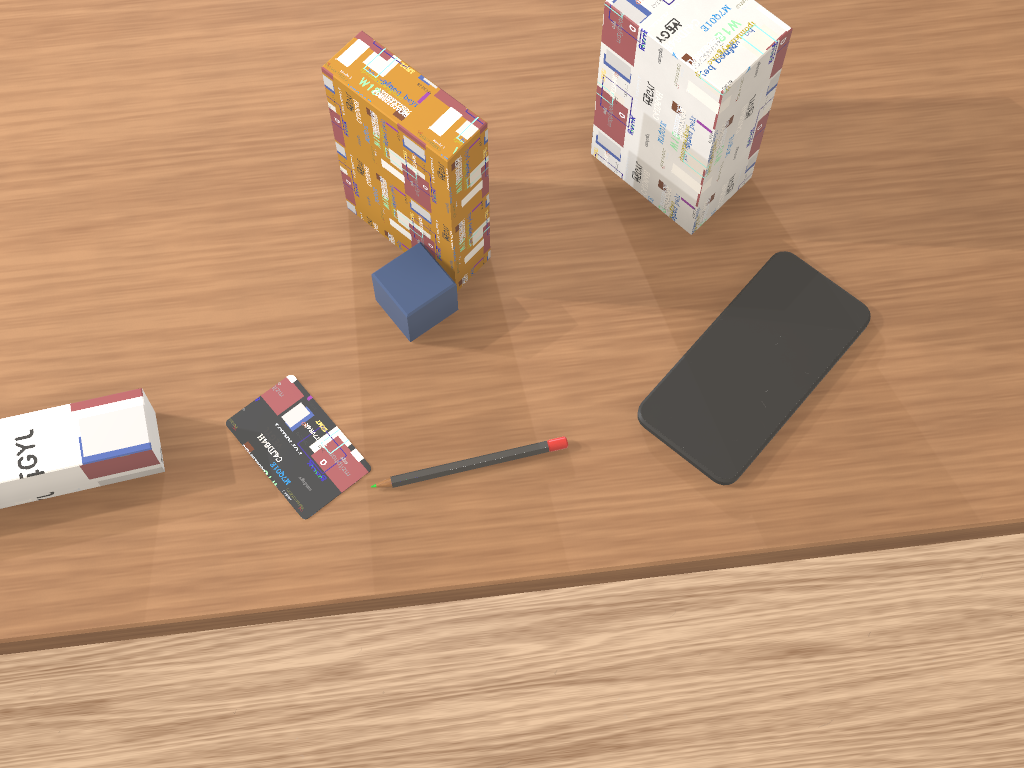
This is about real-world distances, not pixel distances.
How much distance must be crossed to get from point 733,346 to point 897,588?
849mm

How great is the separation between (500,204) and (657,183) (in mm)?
108

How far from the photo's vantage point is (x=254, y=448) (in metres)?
0.971

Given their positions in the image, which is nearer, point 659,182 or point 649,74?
point 649,74

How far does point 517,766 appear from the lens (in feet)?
5.460

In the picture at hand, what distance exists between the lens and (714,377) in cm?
98.4

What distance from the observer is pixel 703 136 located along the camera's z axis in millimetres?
931

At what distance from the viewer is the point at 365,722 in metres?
1.683

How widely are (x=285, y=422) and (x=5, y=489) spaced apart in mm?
174

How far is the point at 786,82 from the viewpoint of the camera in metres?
1.084

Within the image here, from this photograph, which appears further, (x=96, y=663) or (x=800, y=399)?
(x=96, y=663)

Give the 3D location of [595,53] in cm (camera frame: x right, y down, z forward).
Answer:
(6.0, -23.6, 109.4)

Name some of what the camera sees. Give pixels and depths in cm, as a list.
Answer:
- box (686, 98): 91.5 cm

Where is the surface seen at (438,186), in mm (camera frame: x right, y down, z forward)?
(-43, -116, 902)

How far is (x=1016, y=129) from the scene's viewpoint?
42.08 inches

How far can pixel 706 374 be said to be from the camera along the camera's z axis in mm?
984

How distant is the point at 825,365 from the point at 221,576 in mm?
405

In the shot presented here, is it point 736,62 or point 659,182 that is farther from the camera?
point 659,182
